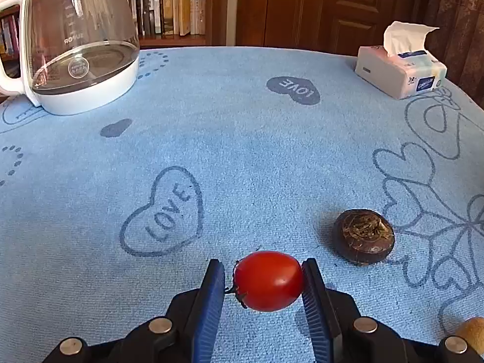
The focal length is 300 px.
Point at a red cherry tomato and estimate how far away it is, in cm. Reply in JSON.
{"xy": [269, 281], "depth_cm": 11.0}
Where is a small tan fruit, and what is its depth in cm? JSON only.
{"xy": [475, 334], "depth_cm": 13.4}
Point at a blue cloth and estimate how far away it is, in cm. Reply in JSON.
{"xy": [216, 169], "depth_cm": 24.4}
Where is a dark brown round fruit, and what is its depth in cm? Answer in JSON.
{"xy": [365, 236], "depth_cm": 18.4}
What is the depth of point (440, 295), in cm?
17.5
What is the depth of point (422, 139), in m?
0.307
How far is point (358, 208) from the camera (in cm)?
22.9
